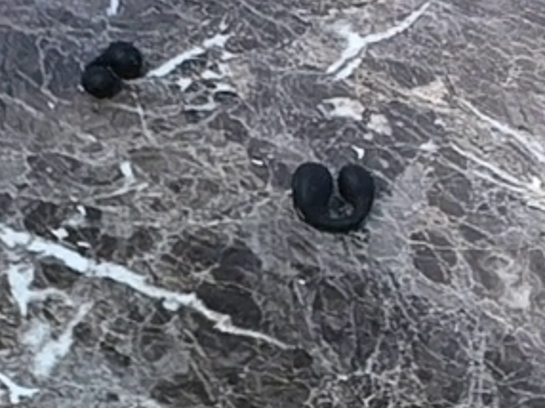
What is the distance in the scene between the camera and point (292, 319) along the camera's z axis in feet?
0.611

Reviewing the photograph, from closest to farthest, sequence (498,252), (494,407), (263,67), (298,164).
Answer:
(494,407) → (498,252) → (298,164) → (263,67)

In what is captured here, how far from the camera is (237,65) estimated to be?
0.854 ft

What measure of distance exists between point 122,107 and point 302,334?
119 millimetres

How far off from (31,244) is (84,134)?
5.2 centimetres

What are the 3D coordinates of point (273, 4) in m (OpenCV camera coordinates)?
(0.003, -0.089, 0.286)

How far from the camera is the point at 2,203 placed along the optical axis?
0.721 feet

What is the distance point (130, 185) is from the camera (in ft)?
0.727

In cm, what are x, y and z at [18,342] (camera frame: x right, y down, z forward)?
(-7.7, 4.2, 18.4)

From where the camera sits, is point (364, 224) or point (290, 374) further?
point (364, 224)

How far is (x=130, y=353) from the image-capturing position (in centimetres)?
18.1

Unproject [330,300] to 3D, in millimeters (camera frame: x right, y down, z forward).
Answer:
(17, 28, 190)

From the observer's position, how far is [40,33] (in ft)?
0.942

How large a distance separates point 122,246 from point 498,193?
0.413 ft

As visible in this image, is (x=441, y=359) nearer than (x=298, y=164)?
Yes

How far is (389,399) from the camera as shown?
0.170 m

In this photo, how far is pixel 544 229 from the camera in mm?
203

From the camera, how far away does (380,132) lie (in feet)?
0.763

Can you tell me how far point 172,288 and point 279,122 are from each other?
3.04 inches

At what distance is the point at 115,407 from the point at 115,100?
129 mm

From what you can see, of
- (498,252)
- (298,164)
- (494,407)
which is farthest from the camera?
(298,164)

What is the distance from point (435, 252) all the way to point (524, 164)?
5.3 centimetres

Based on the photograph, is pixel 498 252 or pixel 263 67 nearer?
pixel 498 252
